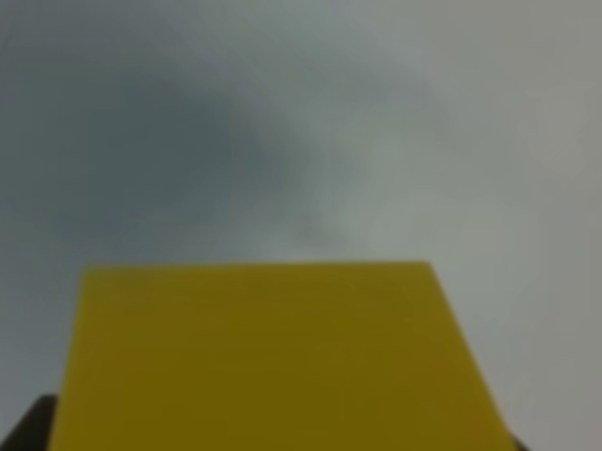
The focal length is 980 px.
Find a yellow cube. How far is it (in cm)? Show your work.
Location: (284, 420)
Opposite edges: (54, 419), (500, 419)
Apparent size = 500 - 54 = 446 px
True size: about 4.5 cm
Distance from the camera = focal length * true size / apparent size = 980 * 4.5 / 446 = 9.9 cm
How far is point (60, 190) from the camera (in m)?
0.213
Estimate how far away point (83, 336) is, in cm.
10.2
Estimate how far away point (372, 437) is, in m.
0.091
